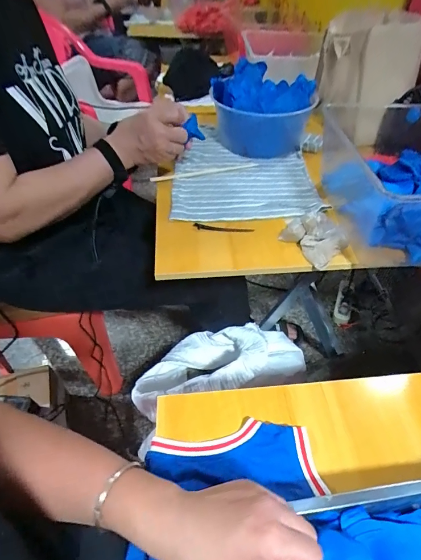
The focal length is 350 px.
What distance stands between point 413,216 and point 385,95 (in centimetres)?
51.7

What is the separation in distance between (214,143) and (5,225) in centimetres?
50.9

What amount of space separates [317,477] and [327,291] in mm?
1068

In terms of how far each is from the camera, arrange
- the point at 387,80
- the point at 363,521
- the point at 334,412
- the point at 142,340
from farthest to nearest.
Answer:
the point at 142,340, the point at 387,80, the point at 334,412, the point at 363,521

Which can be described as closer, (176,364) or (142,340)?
(176,364)

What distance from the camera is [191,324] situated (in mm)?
1182

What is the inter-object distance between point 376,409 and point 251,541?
262 mm

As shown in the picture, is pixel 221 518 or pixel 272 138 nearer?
pixel 221 518

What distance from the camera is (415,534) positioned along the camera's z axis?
0.293 m

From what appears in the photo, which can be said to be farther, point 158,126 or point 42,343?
point 42,343

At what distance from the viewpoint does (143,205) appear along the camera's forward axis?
0.783m

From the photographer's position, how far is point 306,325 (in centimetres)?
118.8

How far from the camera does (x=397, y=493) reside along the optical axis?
0.990ft

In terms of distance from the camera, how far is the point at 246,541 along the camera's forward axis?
0.731 ft

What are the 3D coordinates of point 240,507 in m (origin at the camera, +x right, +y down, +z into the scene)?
(0.022, 0.168, 0.241)

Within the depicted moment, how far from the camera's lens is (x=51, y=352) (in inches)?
47.64

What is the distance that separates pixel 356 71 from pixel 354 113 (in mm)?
112

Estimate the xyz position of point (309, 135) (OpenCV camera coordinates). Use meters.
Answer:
(0.282, -0.400, 1.002)

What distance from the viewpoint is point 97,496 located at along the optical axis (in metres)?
0.273

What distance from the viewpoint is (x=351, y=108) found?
0.925 meters

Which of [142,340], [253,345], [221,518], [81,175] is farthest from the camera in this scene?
[142,340]

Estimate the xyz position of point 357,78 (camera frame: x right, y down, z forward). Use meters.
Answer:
(0.396, -0.534, 0.960)

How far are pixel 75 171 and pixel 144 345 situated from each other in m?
0.630
